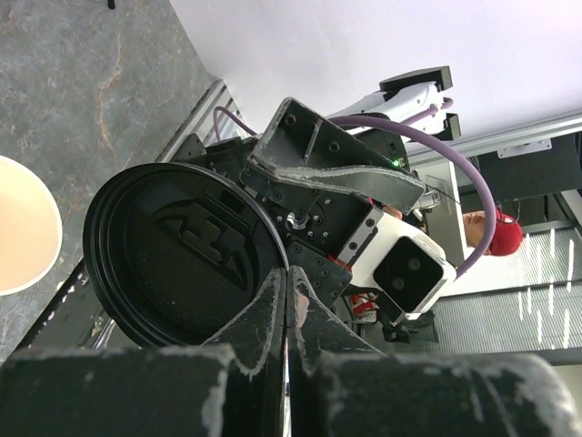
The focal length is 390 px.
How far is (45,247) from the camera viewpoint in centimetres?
27.1

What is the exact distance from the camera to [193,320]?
17.3 cm

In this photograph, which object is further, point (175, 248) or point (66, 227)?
point (66, 227)

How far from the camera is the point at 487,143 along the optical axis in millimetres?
835

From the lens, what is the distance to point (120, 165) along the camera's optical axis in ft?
1.624

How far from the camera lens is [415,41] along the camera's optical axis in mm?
711

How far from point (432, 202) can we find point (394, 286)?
861 millimetres

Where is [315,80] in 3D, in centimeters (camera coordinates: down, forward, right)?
(-27.4, 78.0, 4.8)

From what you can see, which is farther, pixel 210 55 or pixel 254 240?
pixel 210 55

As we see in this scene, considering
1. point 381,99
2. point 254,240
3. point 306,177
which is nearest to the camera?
point 254,240

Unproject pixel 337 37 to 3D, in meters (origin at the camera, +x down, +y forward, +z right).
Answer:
(-0.331, 0.719, 0.086)

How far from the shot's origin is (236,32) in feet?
2.403

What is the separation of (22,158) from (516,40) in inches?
30.66

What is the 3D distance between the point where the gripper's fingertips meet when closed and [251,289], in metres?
0.023

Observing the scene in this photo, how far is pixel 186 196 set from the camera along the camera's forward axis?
0.161 meters

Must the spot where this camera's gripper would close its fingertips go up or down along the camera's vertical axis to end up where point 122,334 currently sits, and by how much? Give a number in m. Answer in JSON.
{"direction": "down", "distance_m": 0.111}

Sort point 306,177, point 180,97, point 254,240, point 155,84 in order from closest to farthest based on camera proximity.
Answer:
1. point 254,240
2. point 306,177
3. point 155,84
4. point 180,97

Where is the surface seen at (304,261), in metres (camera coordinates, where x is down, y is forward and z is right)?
(0.029, 0.264, 0.009)

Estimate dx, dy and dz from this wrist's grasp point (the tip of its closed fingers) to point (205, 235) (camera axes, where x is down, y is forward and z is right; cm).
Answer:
(-1.2, 1.4, -3.4)

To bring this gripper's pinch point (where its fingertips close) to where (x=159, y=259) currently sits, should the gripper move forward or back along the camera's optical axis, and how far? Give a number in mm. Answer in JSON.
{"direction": "forward", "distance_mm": 22}

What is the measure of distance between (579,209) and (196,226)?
4.319 metres

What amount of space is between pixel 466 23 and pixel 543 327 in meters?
3.692

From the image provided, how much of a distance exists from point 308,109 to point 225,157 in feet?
1.001

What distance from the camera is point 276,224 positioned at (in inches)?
10.52

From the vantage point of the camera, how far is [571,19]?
66.5 cm

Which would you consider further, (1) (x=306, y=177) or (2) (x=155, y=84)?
(2) (x=155, y=84)
